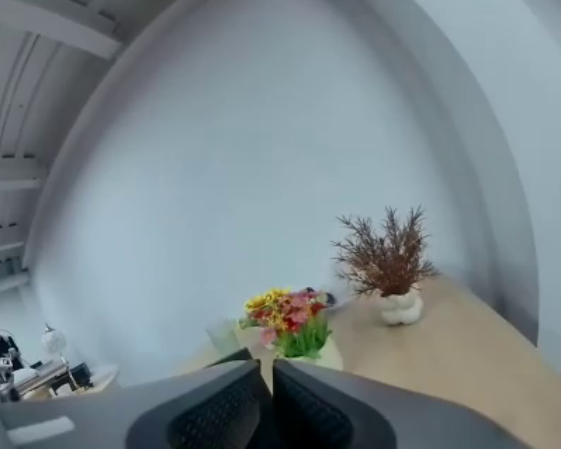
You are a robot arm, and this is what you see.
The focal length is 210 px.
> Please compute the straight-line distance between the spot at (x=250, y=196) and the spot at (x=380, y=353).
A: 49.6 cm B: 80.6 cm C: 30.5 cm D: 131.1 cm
B
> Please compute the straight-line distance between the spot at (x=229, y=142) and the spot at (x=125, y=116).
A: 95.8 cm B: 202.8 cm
A
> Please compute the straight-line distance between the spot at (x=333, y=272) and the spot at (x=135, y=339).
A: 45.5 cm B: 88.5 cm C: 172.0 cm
C
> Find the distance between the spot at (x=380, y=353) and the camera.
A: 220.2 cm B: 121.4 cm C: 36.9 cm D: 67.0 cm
C
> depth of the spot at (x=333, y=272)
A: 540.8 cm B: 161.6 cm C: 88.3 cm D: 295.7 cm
C
